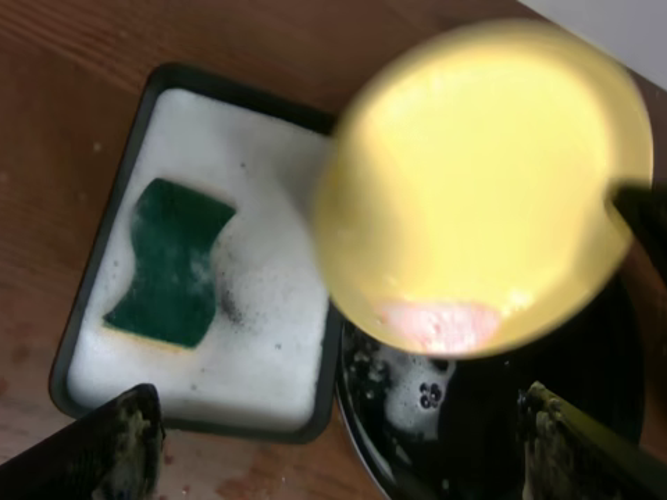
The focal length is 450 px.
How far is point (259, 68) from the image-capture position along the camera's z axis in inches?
16.74

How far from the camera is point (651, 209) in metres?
0.231

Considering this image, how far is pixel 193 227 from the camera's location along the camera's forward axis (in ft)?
1.106

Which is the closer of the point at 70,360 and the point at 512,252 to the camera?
the point at 512,252

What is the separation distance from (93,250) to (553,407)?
32.1cm

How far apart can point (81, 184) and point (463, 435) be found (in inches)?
15.08

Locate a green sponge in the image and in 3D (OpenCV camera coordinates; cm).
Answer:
(177,264), at (-11.3, 1.1, 32.8)

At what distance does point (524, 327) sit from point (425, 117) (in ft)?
0.449

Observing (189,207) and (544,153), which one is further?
(189,207)

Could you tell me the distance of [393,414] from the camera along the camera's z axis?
1.259 ft

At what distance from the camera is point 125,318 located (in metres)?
0.307

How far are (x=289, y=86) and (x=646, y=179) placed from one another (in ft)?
1.016

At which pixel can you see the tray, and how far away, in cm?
[282,320], 36.4 cm

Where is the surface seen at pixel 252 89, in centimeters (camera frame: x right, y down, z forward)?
(-6.8, -13.5, 37.9)

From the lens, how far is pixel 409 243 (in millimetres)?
238

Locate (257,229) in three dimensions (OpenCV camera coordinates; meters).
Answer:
(-0.063, -0.017, 0.375)

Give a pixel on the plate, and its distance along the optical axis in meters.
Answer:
[484,181], 0.236 meters

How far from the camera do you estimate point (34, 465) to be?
0.061 m

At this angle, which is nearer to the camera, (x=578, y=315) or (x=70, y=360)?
(x=70, y=360)

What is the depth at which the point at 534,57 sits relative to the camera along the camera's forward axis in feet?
0.691
